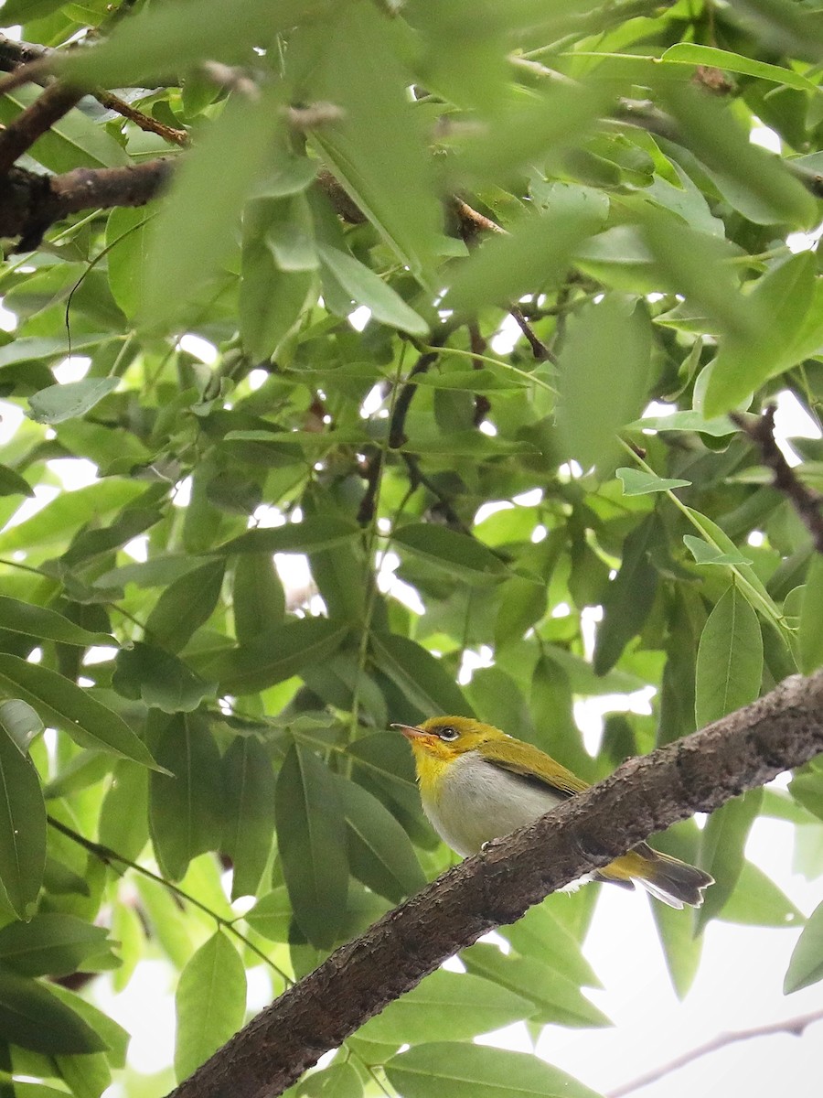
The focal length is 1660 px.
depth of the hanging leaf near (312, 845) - 45 centimeters
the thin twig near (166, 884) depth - 46 centimeters
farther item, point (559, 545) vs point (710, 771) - point (559, 545)
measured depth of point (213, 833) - 47 centimeters
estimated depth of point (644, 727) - 53 centimeters
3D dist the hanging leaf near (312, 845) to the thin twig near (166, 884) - 4 centimeters
